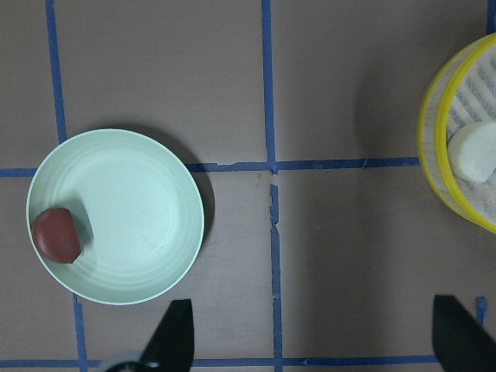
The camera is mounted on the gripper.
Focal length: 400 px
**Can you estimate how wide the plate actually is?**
0.198 metres

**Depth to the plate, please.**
0.467 metres

